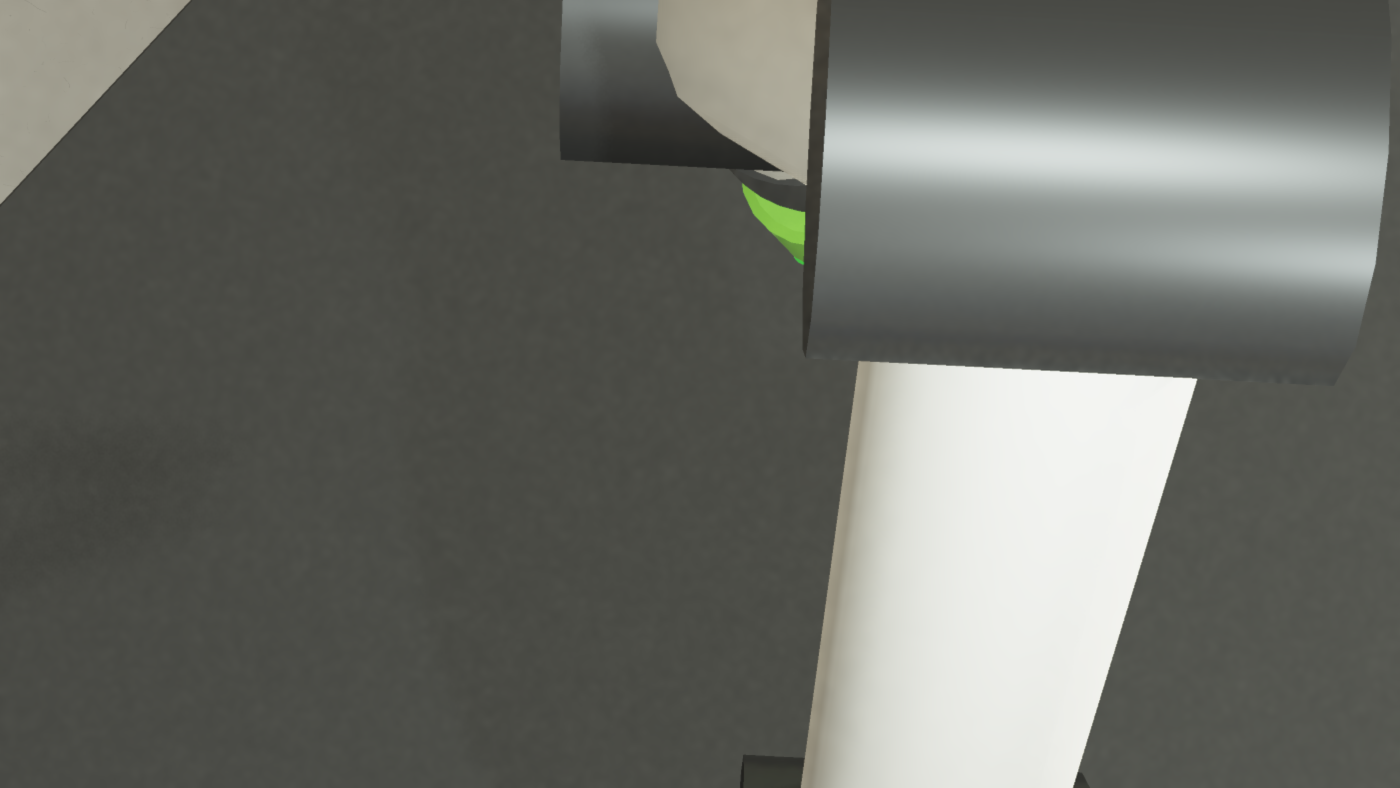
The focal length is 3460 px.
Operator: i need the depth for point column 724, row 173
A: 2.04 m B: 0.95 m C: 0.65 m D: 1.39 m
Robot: D
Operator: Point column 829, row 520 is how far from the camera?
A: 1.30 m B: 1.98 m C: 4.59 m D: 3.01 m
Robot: A
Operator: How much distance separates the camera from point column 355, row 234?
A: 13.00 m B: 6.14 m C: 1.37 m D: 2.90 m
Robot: C
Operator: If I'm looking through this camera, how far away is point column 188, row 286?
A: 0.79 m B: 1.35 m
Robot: B
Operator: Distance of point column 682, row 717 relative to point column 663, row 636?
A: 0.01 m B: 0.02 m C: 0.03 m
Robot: C
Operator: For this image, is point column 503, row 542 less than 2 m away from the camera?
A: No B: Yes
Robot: B
